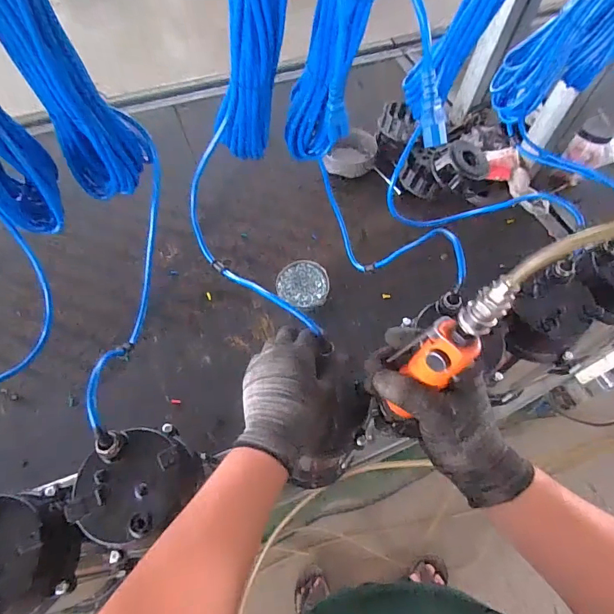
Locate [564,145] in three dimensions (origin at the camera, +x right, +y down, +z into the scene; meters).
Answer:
(0.574, -0.360, 0.920)

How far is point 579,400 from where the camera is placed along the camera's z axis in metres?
1.504

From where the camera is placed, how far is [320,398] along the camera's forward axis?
0.437 meters

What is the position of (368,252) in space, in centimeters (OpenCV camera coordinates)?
(13.4, -11.9, 89.5)

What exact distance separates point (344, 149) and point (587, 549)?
0.936m

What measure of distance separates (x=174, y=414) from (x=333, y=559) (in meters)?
0.901

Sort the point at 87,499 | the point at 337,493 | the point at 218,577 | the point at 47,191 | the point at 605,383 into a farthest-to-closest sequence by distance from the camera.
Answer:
the point at 605,383, the point at 337,493, the point at 47,191, the point at 87,499, the point at 218,577

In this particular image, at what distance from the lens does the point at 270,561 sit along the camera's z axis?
1231mm

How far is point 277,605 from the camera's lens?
120.1 centimetres

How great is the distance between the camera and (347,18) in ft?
1.391

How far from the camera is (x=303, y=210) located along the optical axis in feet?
3.097

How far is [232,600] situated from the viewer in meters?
0.315

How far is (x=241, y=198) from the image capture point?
96.1 centimetres

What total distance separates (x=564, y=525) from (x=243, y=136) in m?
0.534

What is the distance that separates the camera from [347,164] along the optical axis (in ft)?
3.252

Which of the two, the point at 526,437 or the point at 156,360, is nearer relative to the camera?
the point at 156,360

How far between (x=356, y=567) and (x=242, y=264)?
105.4 cm

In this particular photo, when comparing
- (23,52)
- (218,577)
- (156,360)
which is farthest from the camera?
(156,360)

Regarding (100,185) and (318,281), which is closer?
(100,185)

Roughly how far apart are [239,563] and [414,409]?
0.189 meters

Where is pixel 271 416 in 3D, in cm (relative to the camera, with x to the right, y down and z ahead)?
(-3.6, 11.1, 41.7)

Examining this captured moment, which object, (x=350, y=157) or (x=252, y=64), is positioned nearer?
(x=252, y=64)

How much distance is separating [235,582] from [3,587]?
0.239 m
